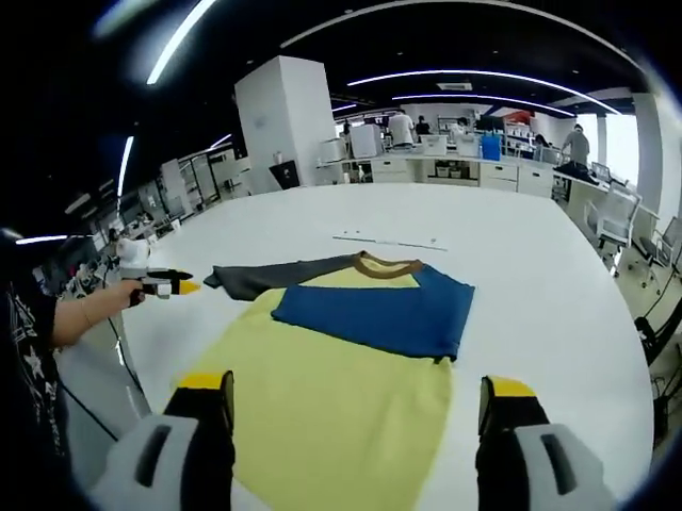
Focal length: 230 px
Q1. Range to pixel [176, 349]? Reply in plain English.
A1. Roughly 0.31 metres from the viewpoint.

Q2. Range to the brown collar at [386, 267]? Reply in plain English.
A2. Roughly 0.43 metres from the viewpoint.

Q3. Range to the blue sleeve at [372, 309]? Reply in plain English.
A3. Roughly 0.34 metres from the viewpoint.

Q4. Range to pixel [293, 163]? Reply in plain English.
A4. Roughly 2.48 metres from the viewpoint.

